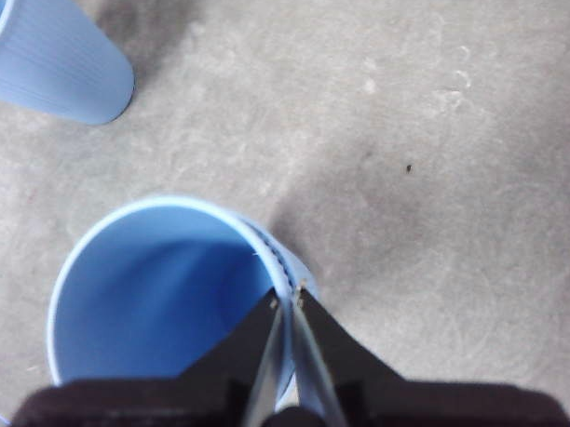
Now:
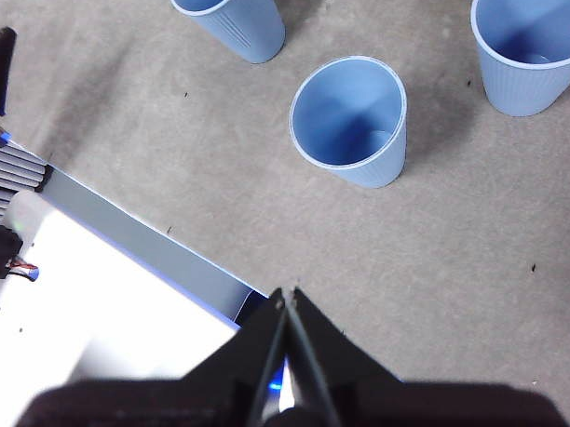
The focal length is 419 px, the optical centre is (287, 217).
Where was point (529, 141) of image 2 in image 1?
[505, 266]
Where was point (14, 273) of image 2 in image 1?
out of view
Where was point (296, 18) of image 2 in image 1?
[150, 55]
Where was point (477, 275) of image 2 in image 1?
out of view
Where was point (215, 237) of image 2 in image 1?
hidden
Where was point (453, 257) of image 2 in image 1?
out of view
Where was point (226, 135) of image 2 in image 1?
[55, 239]
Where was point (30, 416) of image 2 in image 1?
on the gripper
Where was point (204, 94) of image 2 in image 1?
[19, 171]
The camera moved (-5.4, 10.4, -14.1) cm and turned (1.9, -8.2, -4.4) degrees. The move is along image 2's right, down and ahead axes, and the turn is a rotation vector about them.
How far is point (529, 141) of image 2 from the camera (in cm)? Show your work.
Match in image 1: (505, 266)
Lens distortion: small
Without the rotation = (505, 266) rotated by (-1.9, 8.2, 4.4) degrees = (584, 306)
Disparity in y = 306 - 141 = 165 px
Pixels from centre = 306 - 217 = 89 px
Depth = (focal length * move down - pixels from centre * move ahead) / disparity = (419 * 10.4 - 89 * (-14.1)) / 165 = (4357.6 - (-1254.9)) / 165 = 5612.5 / 165 = 34.0 cm
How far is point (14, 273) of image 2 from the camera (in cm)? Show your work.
Match in image 1: out of view, so can't triangulate
Depth: about 51.9 cm
